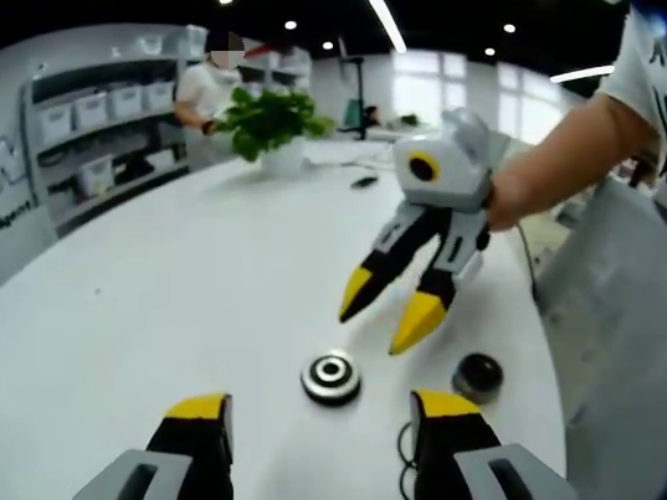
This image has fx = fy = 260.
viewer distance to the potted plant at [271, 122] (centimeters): 67.2
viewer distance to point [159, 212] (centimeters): 59.2
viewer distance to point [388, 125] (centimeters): 401.6
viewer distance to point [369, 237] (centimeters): 40.1
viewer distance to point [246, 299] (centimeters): 27.4
